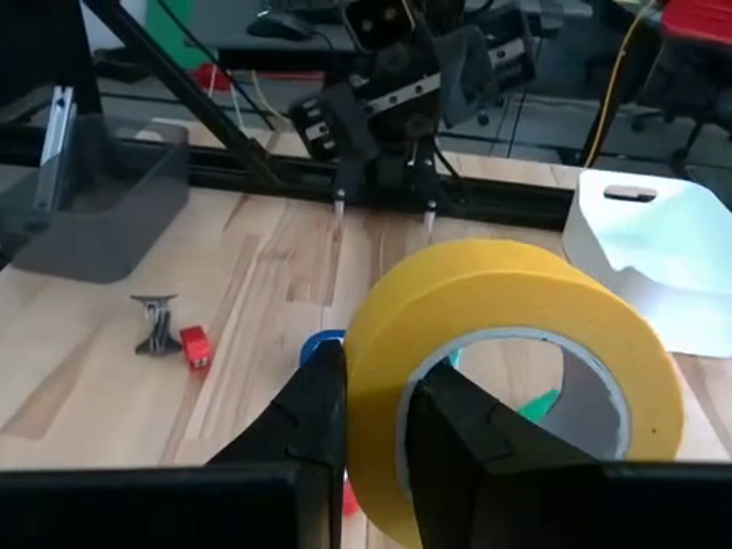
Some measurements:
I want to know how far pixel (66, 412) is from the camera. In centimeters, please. 33.7 cm
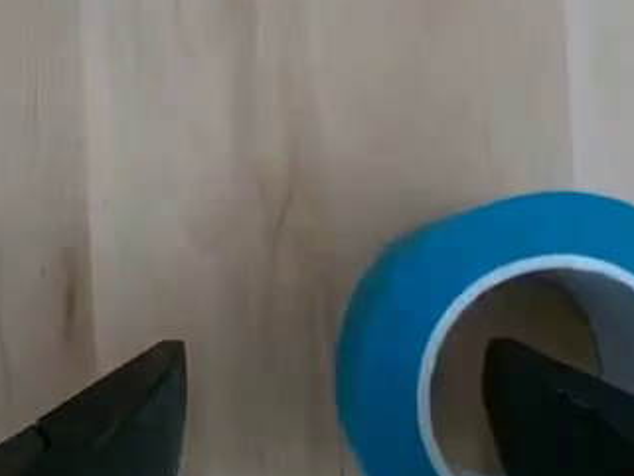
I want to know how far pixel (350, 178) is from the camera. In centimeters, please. 11.8 cm
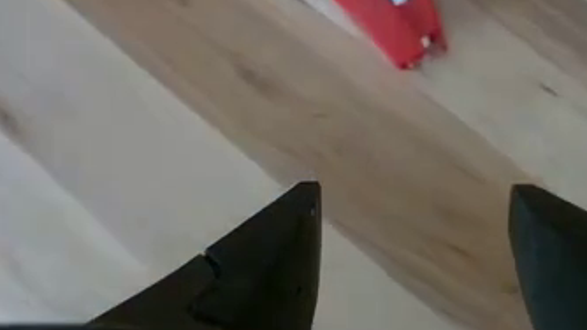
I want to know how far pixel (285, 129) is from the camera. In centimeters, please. 15.9 cm
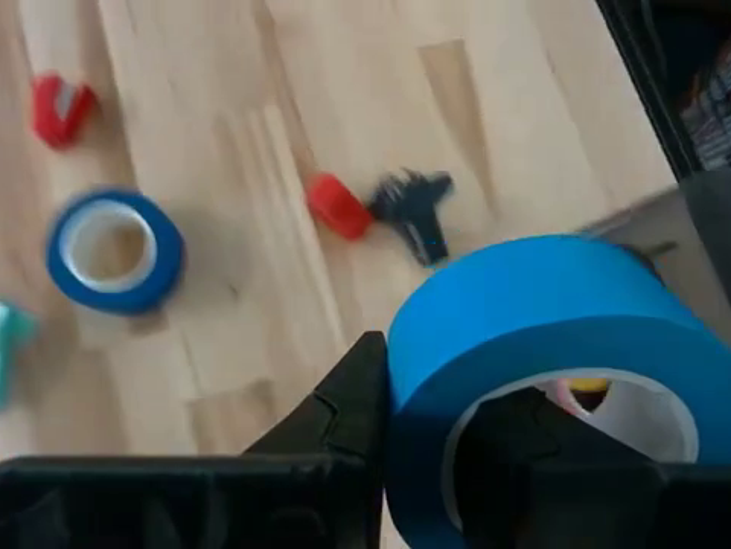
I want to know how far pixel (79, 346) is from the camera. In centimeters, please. 25.3 cm
